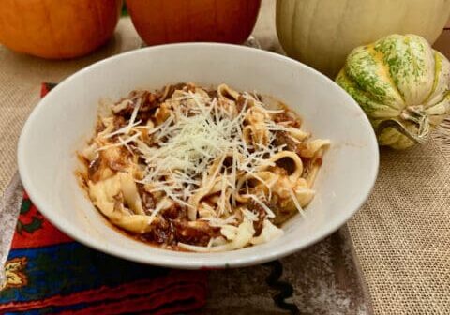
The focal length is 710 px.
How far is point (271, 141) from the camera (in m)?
0.472
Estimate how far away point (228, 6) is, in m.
0.573
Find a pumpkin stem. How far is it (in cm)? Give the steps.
Pixel: (412, 118)
Edges: (380, 124), (428, 124)
Span in pixels = 428 - 380 = 48 px
Actual span ≈ 3.4 cm
Distance from the camera = focal length × actual span / span in pixels = 710 × 3.4 / 48 = 50.3 cm
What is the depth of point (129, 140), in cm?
46.2
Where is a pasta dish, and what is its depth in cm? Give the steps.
Pixel: (201, 166)
Edges: (84, 162), (317, 172)
Span in pixels = √((317 - 84)² + (172 - 162)²) = 233 px
Actual span ≈ 14.8 cm
Distance from the camera = focal length × actual span / span in pixels = 710 × 14.8 / 233 = 45.1 cm
